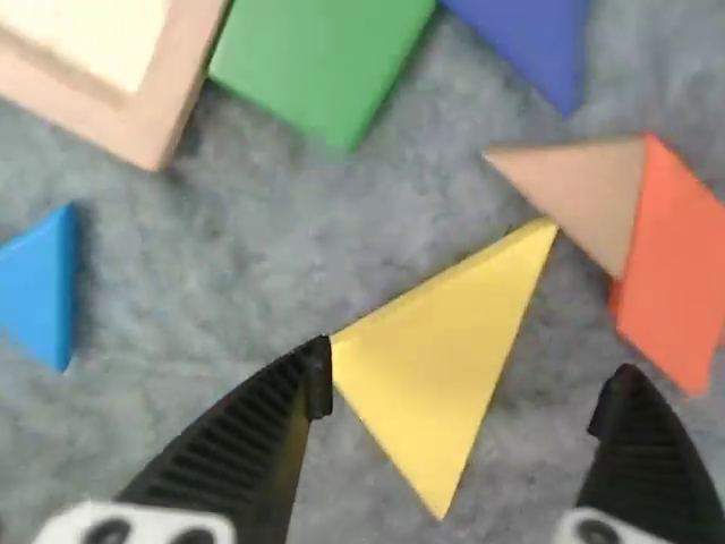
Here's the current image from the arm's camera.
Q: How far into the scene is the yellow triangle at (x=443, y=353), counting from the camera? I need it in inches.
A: Approximately 5.4 inches.
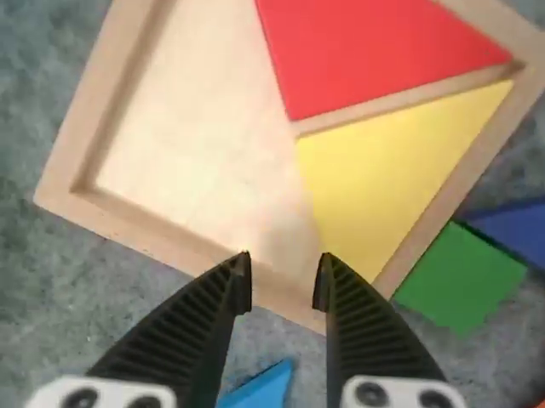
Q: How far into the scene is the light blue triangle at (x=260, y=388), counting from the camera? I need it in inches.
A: Approximately 6.0 inches.
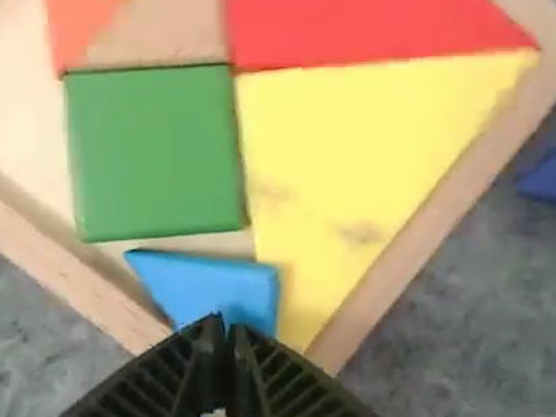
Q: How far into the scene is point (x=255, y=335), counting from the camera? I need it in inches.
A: Approximately 4.7 inches.
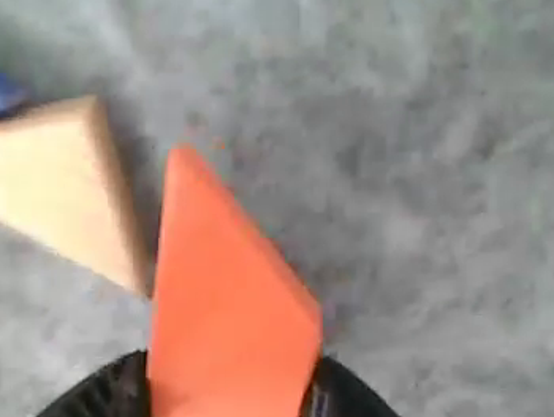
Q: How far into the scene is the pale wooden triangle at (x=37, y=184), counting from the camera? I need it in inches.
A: Approximately 4.4 inches.
